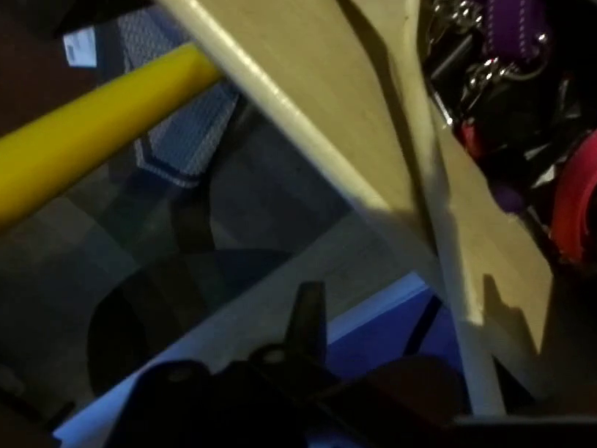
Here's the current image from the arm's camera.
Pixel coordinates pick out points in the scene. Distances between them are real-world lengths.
dist the point at (122, 244) to the point at (23, 256)? Answer: Close to 36 cm.
How far apart, point to point, are the point at (288, 224) and the point at (248, 66)? Answer: It's about 119 cm.
I'd like the distance from the camera to the point at (38, 133). Answer: About 50 cm.
which one is more distant the point at (248, 66) or the point at (122, 244) Answer: My answer is the point at (122, 244).
Which has the lower depth value, the point at (204, 214) or the point at (425, 211)? Answer: That would be the point at (425, 211).
Let me know the depth of the point at (288, 224). Answer: About 138 cm.
What's the range from the camera to the point at (23, 256)? Answer: Approximately 174 cm.
Quick check: how far is the point at (38, 133) from the point at (425, 211)? Answer: Just about 40 cm.
